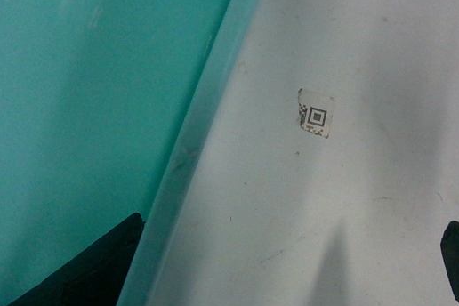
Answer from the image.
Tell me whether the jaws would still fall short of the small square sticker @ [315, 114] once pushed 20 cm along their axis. No
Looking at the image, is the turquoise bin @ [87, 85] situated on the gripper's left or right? Left
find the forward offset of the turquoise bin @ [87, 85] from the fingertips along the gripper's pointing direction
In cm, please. 6.3 cm
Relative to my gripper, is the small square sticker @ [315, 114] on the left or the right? Right
